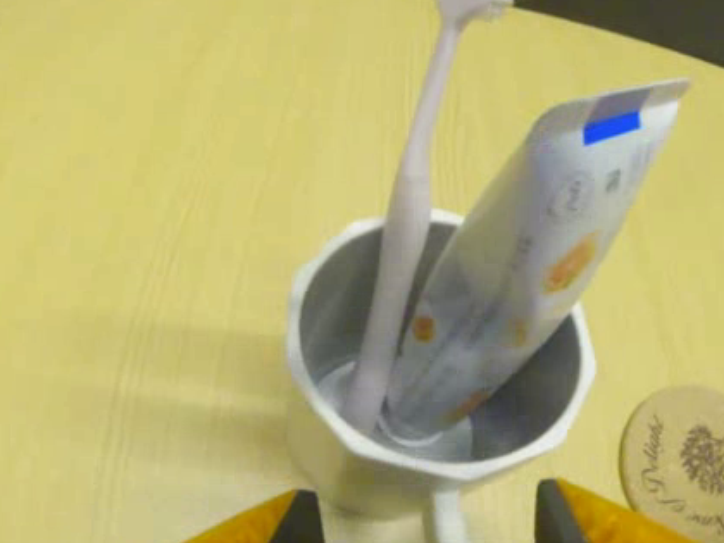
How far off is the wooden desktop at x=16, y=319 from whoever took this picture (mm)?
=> 231
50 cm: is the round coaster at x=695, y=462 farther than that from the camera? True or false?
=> False.
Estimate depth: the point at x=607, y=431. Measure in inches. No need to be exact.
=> 9
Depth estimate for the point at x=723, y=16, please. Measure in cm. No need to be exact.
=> 45
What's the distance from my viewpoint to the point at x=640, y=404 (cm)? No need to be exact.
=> 25
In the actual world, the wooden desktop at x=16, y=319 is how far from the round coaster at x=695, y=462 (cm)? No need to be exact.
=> 35
